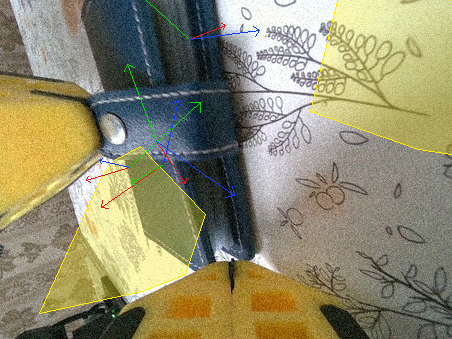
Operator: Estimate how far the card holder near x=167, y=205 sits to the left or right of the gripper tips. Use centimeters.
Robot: 2.4 cm to the left.
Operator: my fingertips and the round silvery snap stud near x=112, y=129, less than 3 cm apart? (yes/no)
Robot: No.
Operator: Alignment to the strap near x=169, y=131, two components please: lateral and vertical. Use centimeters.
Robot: 1.7 cm to the left; 5.0 cm up.
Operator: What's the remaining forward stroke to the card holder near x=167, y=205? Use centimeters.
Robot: 1.9 cm.
